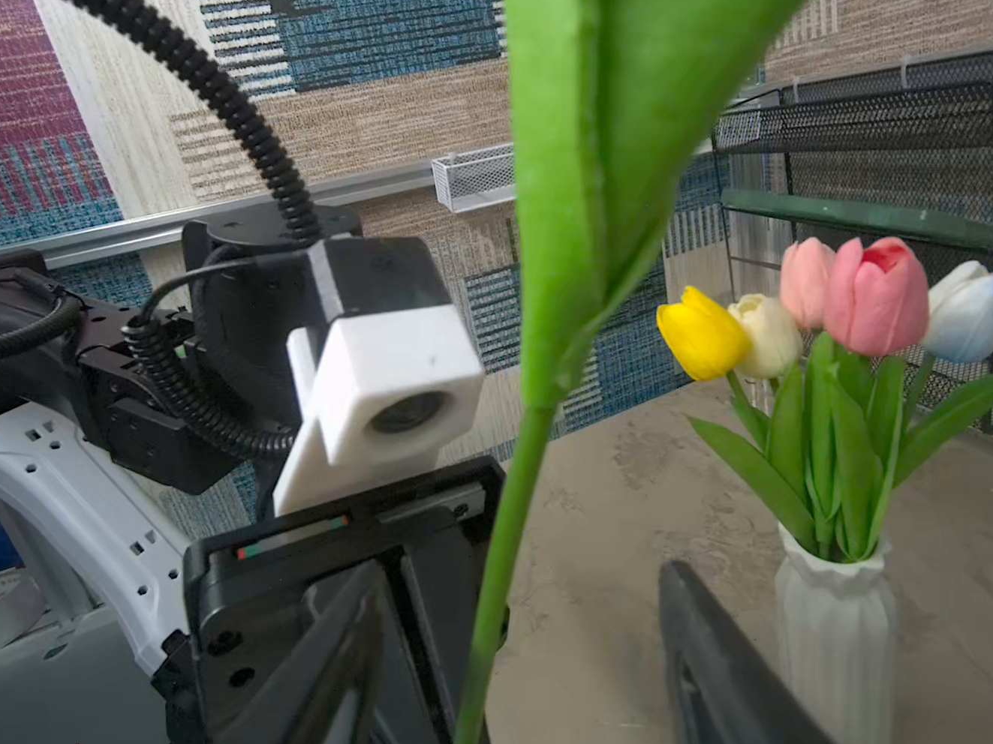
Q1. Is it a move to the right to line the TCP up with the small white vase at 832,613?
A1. Yes.

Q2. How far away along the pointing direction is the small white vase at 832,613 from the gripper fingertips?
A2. Roughly 111 mm.

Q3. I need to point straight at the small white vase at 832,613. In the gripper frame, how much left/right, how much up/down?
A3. 162 mm right, then 165 mm down.

